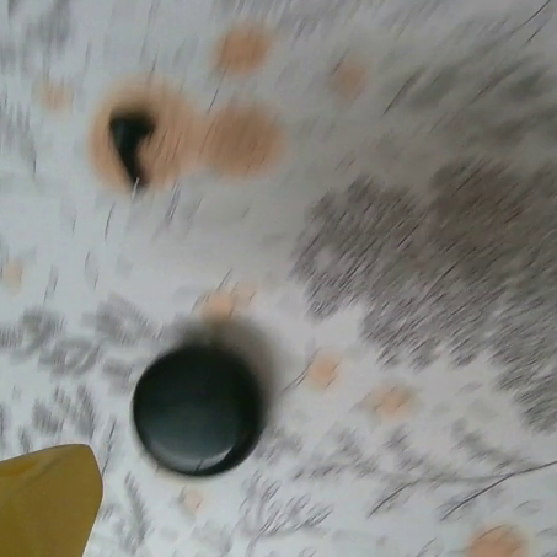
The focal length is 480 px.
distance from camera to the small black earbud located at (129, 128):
19.5 cm.
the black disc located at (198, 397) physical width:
4.7 cm.
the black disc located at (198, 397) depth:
17.2 cm.
